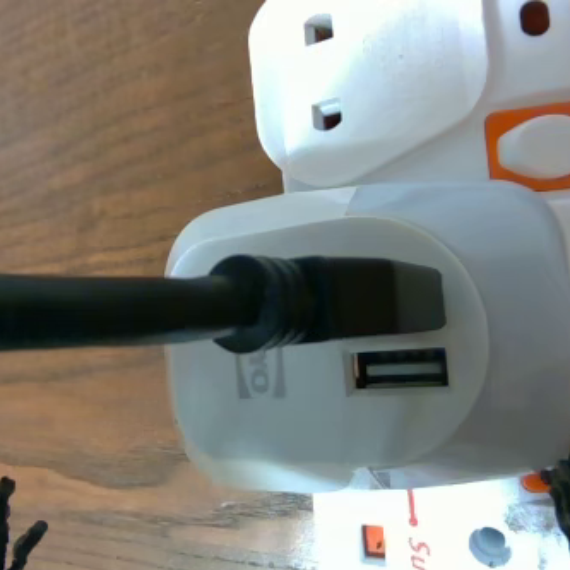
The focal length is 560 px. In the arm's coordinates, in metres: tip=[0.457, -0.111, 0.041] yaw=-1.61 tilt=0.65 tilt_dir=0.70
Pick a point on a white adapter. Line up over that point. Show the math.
White adapter: pixel (288, 416)
Going straight down, the gripper lands at: (260, 509)
Gap right in the image ≈ 0.007 m
Gap up in the image ≈ 0.017 m
Image right, in the arm's axes = (cos(yaw), sin(yaw)) = (cos(-1.61), sin(-1.61)) = (-0.039, -0.999)
Image up, in the arm's axes = (-sin(yaw), cos(yaw)) = (0.999, -0.039)
Move = gap right · image right + gap up · image up = 0.007 · (-0.039, -0.999) + 0.017 · (0.999, -0.039) = (0.017, -0.008) m
New position = tip + move = (0.457, -0.111) + (0.017, -0.008) = (0.474, -0.119) m
Length of the move = √(0.017² + (-0.008)²) = 0.019 m
Lined up already (within 0.02 m)? 0.019 < 0.02, so yes
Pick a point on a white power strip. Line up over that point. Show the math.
White power strip: pixel (421, 91)
Going straight down, the gripper lands at: (260, 509)
Gap right in the image ≈ 0.023 m
Gap up in the image ≈ 0.076 m
Image right, in the arm's axes = (cos(yaw), sin(yaw)) = (cos(-1.61), sin(-1.61)) = (-0.039, -0.999)
Image up, in the arm's axes = (-sin(yaw), cos(yaw)) = (0.999, -0.039)
Move = gap right · image right + gap up · image up = 0.023 · (-0.039, -0.999) + 0.076 · (0.999, -0.039) = (0.075, -0.026) m
New position = tip + move = (0.457, -0.111) + (0.075, -0.026) = (0.532, -0.137) m
Length of the move = √(0.075² + (-0.026)²) = 0.079 m
Lined up already (within 0.02 m)? 0.079 ≥ 0.02, so no
